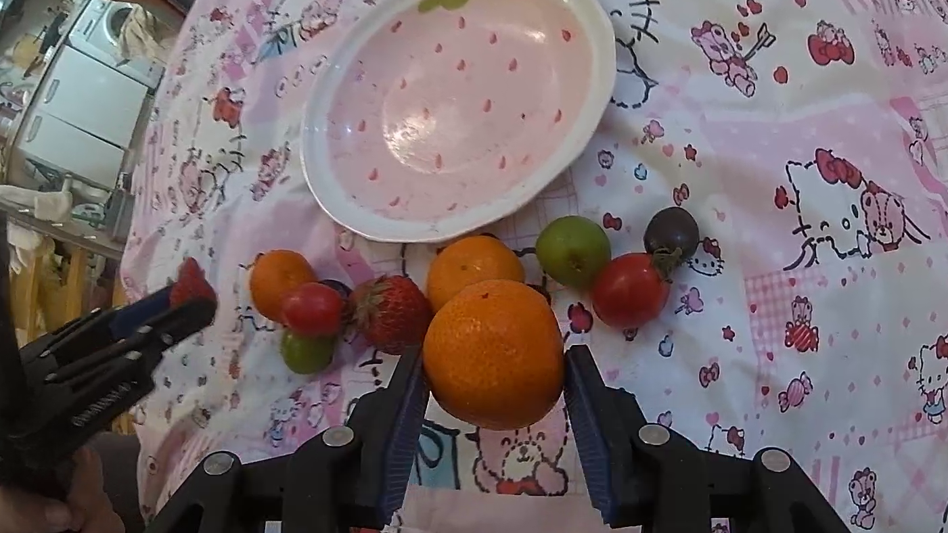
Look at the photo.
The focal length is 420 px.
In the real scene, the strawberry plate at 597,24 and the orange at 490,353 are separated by 7 in, point to point.
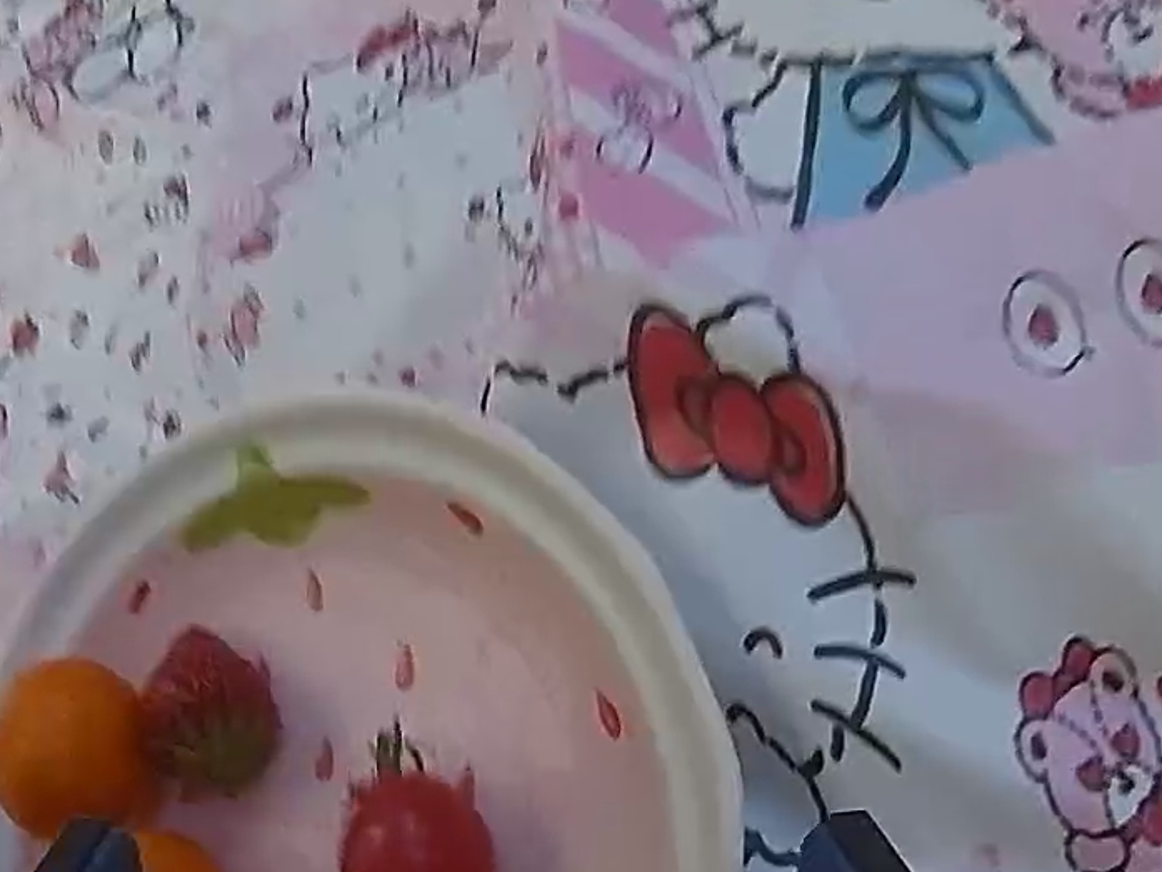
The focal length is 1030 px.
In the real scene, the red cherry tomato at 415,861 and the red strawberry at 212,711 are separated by 2 in, point to point.
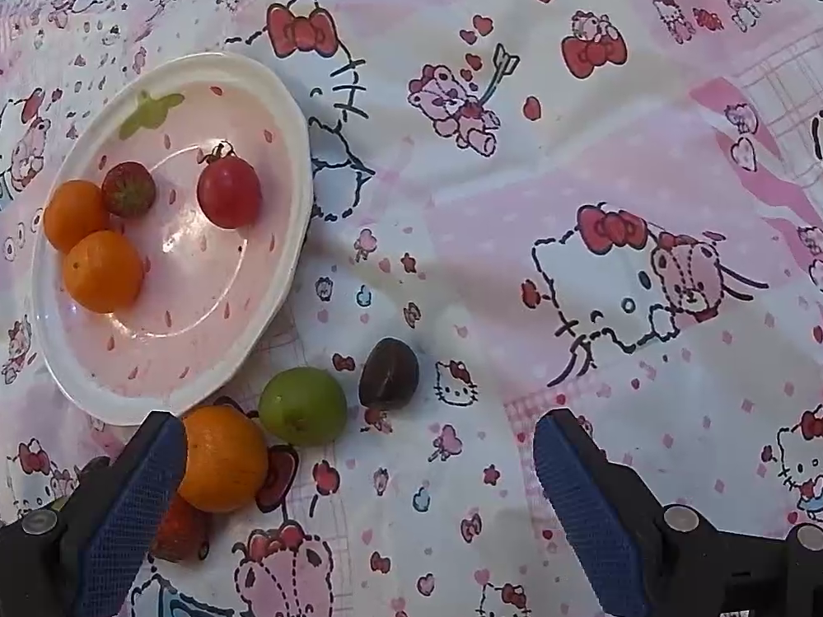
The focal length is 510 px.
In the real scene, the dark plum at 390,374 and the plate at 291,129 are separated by 5 in, point to point.
